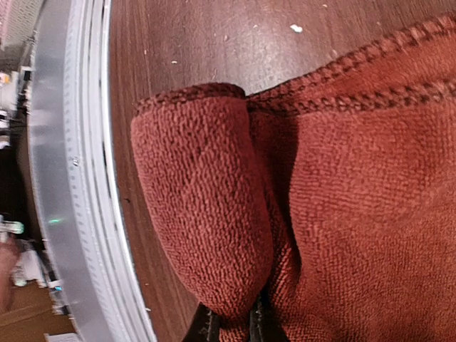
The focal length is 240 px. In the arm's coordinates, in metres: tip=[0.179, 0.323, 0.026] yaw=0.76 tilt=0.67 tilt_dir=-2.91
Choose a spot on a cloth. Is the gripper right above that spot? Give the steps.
Cloth: at (306, 189)
Spot straight below the gripper: (258, 279)
Offset right in the picture: about 0.027 m
Offset up in the picture: about 0.049 m
Picture right, in the arm's axes = (cos(yaw), sin(yaw)) = (cos(0.76), sin(0.76)) = (0.725, 0.689)
Picture up, in the arm's axes = (-sin(yaw), cos(yaw)) = (-0.689, 0.725)
Move = offset right * picture right + offset up * picture up = 0.027 * (0.725, 0.689) + 0.049 * (-0.689, 0.725) = (-0.014, 0.054) m
New position = tip + move = (0.179, 0.323) + (-0.014, 0.054) = (0.165, 0.377) m
Distance to move = sqrt((-0.014)^2 + 0.054^2) = 0.056 m
Lined up (within 0.02 m)? 0.056 >= 0.02, so no
